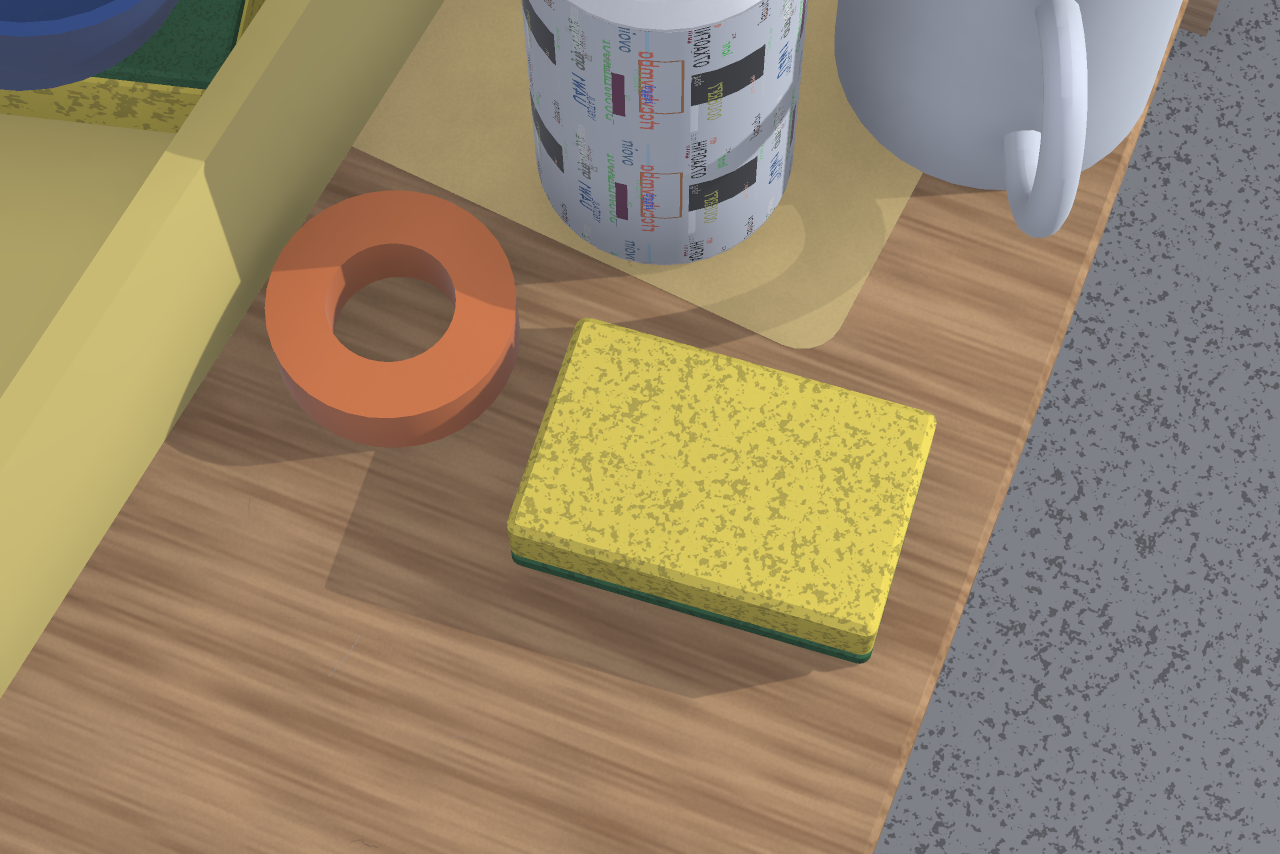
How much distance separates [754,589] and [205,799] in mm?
138

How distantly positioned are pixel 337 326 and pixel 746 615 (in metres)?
0.130

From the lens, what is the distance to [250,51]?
0.604m

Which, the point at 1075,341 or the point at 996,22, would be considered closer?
the point at 996,22

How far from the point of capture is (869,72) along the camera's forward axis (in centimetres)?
65.6

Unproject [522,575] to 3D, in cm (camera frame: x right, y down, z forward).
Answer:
(-2.8, 3.6, 63.4)

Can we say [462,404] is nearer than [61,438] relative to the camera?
No

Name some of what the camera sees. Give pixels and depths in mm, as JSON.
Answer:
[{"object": "mug", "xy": [988, 88], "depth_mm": 627}]

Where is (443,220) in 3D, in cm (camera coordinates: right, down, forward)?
(-4.9, -5.1, 65.0)

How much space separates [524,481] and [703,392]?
0.048m

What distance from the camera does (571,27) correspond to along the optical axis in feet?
1.864

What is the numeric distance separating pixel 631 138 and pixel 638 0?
54 mm

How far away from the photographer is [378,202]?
65.2cm

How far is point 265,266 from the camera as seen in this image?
66.0 cm

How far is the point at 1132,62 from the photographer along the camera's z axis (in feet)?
2.069

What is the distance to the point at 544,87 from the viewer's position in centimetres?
60.9

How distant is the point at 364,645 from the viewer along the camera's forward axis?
62.8 centimetres

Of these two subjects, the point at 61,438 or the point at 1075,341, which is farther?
the point at 1075,341
